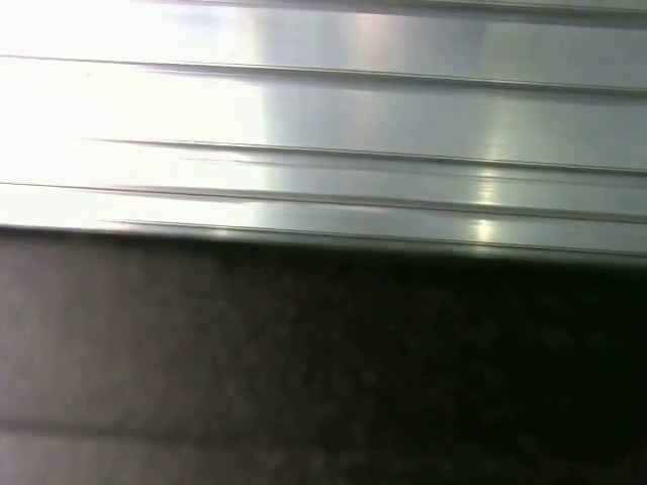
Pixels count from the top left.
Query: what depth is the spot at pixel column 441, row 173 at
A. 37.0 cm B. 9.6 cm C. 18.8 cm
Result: C
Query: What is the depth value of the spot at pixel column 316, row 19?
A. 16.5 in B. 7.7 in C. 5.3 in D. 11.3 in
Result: B
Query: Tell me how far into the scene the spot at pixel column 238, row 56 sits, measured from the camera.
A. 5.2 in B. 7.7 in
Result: B
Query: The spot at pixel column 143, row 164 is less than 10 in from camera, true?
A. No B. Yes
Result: B
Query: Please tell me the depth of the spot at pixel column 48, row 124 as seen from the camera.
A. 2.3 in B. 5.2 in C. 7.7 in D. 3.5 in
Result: C
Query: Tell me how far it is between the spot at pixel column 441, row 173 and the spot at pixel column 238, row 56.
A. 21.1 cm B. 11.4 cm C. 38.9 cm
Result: B
